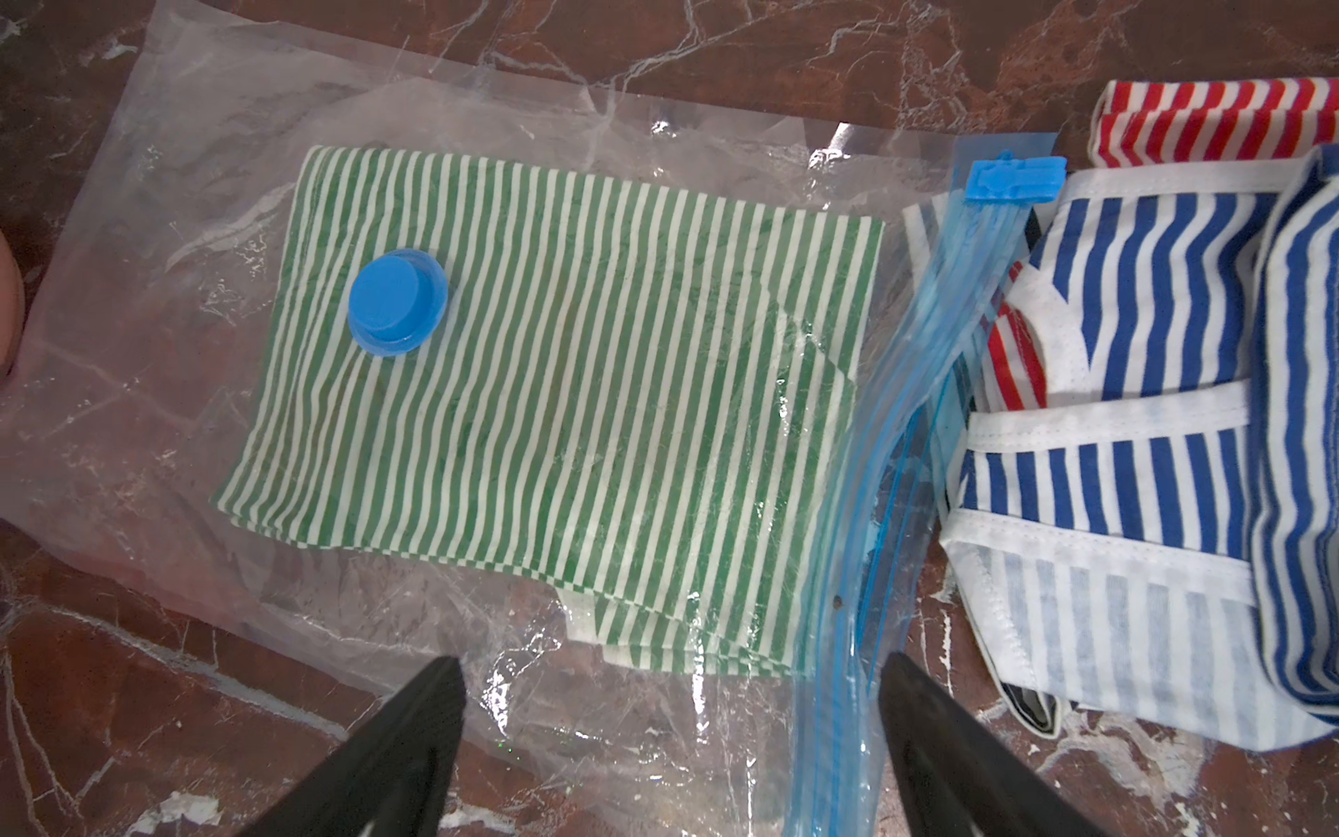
Would someone who claims the blue slider clip lies right of the image centre be mistaken? -> no
In a vertically flipped version of this photo, is the blue slider clip on the right or left? -> right
To remove the part of the vacuum bag at [180, 217] from the shot by discarding one half, right or left, which half goes? -> left
